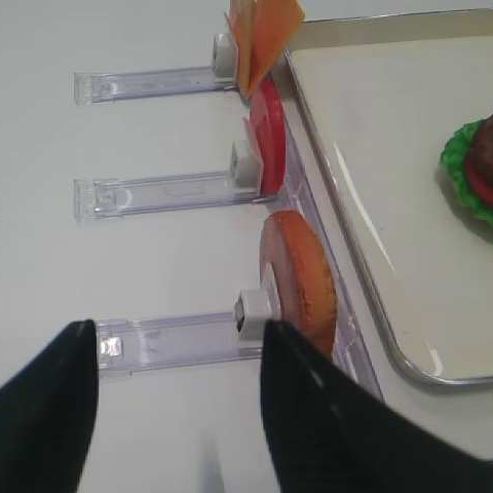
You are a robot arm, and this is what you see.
Treating the picture as a map oriented with north at the top, which is further south: the cheese at (x=262, y=31) or the tomato slice at (x=266, y=150)?
1) the tomato slice 2) the cheese
-> 1) the tomato slice
If this image loads line by line from the top down, which of the cheese at (x=262, y=31) or the tomato slice at (x=266, y=150) appears on screen first?
1) the tomato slice 2) the cheese
-> 2) the cheese
